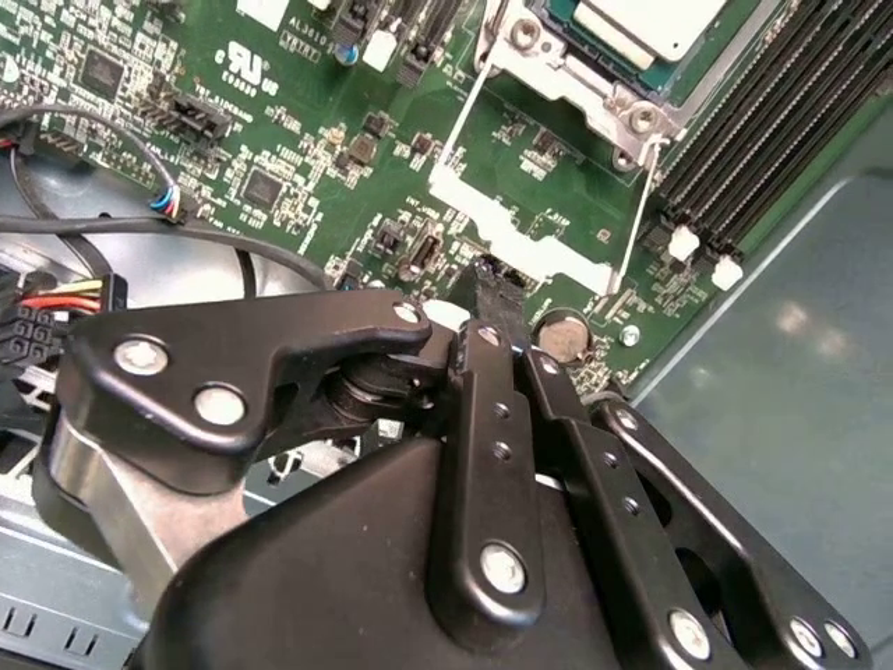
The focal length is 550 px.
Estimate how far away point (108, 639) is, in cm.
17.6
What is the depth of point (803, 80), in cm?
17.4
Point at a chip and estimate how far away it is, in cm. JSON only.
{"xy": [101, 73], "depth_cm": 17.2}
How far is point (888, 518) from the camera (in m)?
0.130
